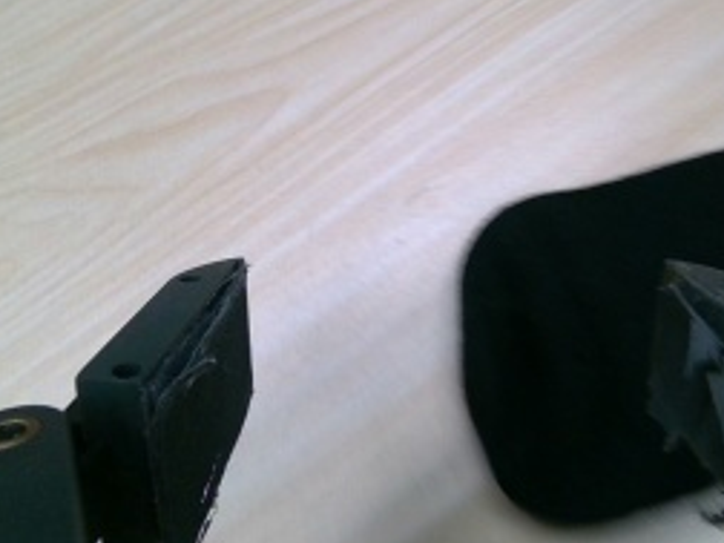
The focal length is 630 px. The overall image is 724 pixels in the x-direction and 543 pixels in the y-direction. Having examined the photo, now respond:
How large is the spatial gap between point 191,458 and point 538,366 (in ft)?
0.310

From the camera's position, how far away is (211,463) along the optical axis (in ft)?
0.294

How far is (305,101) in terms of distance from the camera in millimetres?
201

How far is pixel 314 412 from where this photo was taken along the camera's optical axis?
6.08 inches

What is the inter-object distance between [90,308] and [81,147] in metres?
0.058

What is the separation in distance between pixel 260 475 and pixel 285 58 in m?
0.135

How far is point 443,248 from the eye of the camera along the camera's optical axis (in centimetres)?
17.1

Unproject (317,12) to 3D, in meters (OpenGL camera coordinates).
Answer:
(-0.015, 0.091, -0.219)

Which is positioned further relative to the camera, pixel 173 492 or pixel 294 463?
pixel 294 463

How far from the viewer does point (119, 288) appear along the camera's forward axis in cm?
17.7

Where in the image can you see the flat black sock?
[587, 326]

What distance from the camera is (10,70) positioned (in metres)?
0.223

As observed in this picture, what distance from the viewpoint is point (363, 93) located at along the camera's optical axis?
0.656 ft

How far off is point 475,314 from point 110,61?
0.507 ft

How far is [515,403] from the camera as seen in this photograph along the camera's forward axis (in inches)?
5.81

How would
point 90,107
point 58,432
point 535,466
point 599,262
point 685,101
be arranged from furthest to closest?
point 90,107 → point 685,101 → point 599,262 → point 535,466 → point 58,432

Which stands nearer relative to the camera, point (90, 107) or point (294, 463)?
point (294, 463)

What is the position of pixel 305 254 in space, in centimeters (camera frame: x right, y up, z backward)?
(-1.5, 0.5, -17.5)
